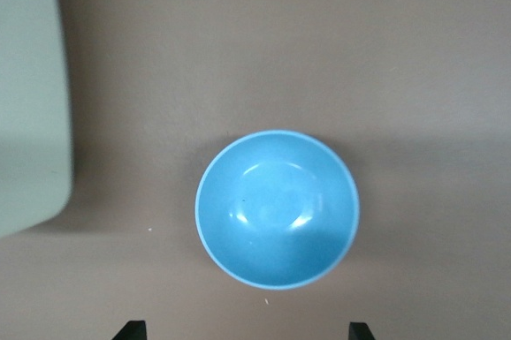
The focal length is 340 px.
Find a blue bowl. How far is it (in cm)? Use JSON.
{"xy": [278, 210], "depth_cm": 32.8}
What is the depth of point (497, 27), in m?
0.301
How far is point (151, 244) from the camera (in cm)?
34.8
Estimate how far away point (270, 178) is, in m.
0.320
